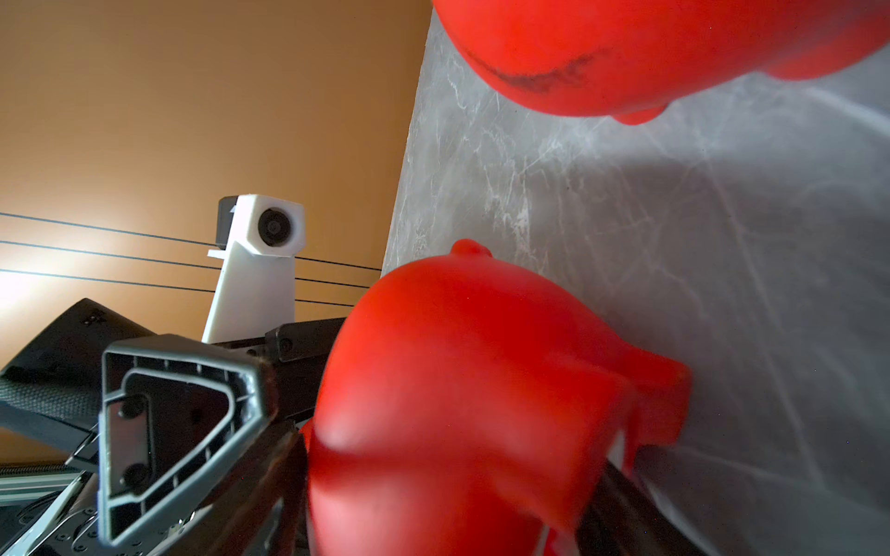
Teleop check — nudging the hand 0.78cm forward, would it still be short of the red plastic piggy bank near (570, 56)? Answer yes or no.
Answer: yes
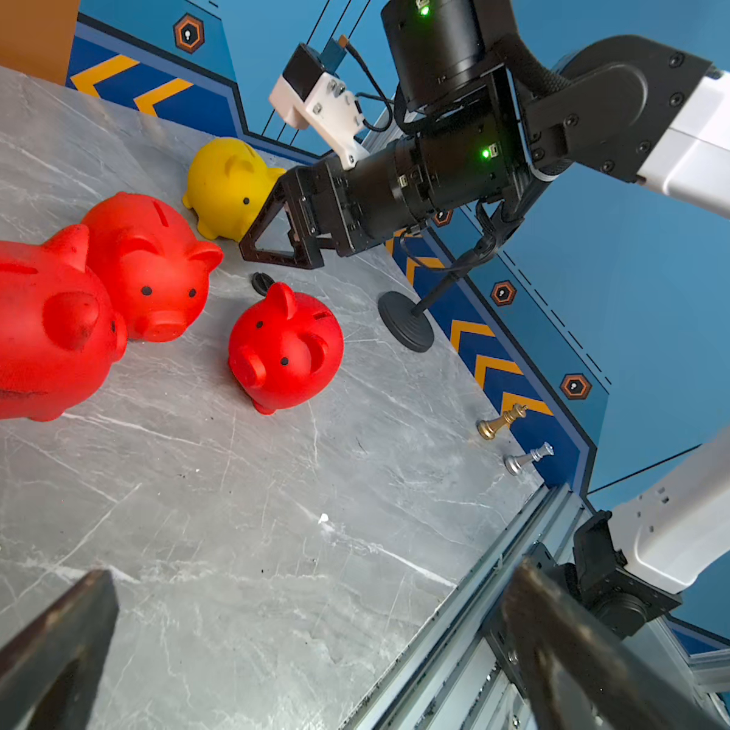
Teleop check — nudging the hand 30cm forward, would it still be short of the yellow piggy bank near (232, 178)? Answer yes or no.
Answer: yes
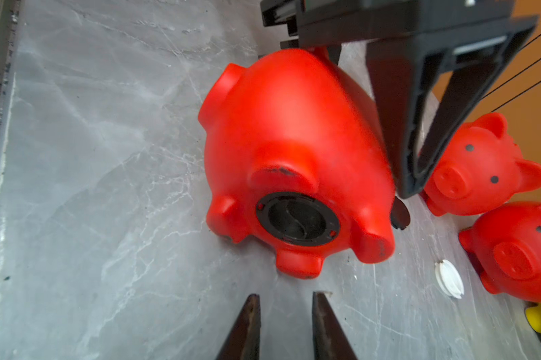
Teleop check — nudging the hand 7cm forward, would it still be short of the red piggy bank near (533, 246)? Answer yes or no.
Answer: yes
